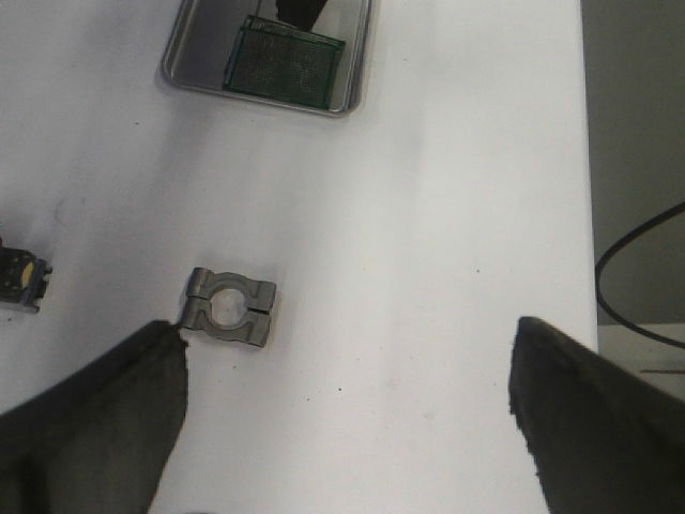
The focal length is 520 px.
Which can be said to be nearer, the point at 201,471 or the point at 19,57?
the point at 201,471

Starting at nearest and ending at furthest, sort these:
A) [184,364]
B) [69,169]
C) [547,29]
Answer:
[184,364] < [69,169] < [547,29]

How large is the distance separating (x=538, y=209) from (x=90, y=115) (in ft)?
1.056

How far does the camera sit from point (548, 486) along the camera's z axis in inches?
3.74

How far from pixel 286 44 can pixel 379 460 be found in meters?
0.300

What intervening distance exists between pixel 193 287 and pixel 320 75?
7.30 inches

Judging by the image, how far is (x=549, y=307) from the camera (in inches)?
13.74

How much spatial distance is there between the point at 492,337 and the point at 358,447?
10.9 centimetres

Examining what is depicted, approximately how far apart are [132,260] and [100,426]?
27.5cm

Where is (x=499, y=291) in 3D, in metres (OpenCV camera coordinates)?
(0.104, 0.039, 0.350)

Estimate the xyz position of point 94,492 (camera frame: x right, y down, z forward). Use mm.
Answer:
(-36, 37, 76)

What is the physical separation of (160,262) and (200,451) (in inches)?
4.56

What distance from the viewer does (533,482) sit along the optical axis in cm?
30.9

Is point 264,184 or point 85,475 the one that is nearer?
point 85,475

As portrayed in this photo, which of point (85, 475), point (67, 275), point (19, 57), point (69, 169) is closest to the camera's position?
point (85, 475)

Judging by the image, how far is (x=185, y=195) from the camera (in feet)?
1.157

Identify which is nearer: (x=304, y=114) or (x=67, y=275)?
(x=67, y=275)

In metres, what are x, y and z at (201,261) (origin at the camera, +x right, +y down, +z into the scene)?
(-0.091, 0.018, 0.337)

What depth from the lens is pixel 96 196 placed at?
346 millimetres

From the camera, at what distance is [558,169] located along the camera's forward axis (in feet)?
1.276

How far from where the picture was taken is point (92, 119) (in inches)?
14.41

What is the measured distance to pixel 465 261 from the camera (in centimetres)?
35.6

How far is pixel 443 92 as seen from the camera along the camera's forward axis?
406 mm
